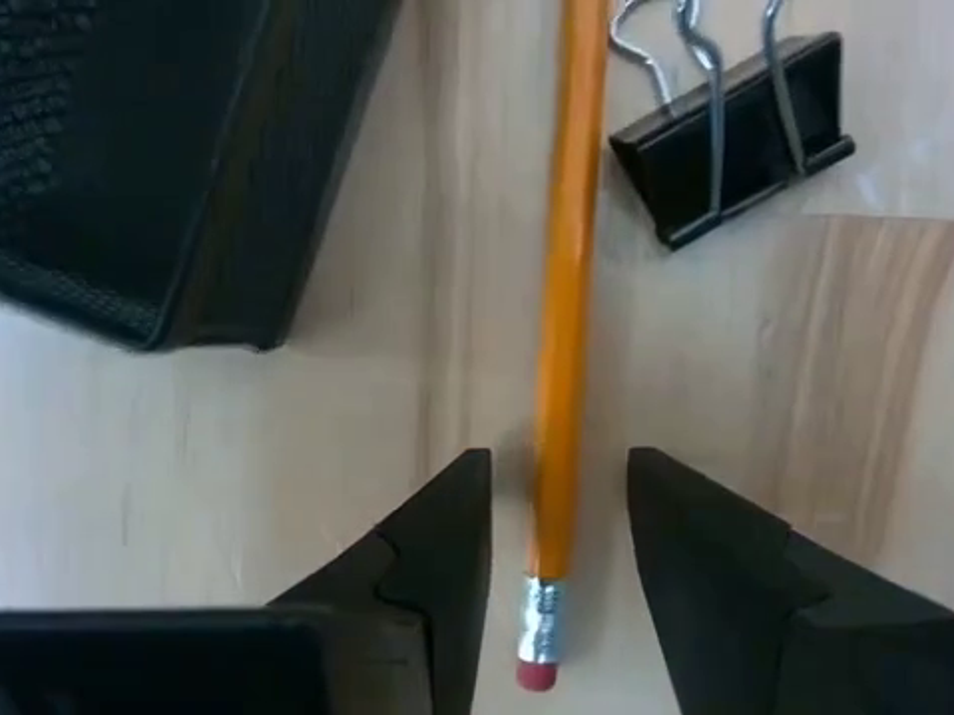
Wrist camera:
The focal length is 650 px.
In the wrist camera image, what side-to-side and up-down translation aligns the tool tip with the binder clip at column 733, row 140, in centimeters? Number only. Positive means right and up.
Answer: (3, 5)
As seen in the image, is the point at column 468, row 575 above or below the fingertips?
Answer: below
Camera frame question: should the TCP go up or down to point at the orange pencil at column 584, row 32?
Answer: up
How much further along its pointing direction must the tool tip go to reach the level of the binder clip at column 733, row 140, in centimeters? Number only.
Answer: 1
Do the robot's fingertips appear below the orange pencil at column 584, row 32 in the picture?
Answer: yes
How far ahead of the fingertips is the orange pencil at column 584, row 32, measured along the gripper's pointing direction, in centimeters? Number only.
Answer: 2
